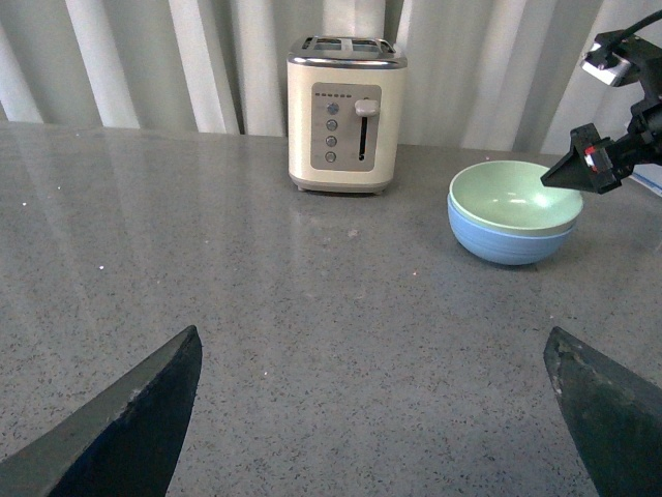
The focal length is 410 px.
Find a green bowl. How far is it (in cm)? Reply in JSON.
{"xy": [500, 194], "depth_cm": 50.4}
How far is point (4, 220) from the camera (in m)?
0.500
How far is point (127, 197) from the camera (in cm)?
56.4
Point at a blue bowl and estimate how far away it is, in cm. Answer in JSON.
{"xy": [498, 247], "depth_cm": 41.7}
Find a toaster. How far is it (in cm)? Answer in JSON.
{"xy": [345, 82], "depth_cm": 48.7}
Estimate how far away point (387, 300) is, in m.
0.394
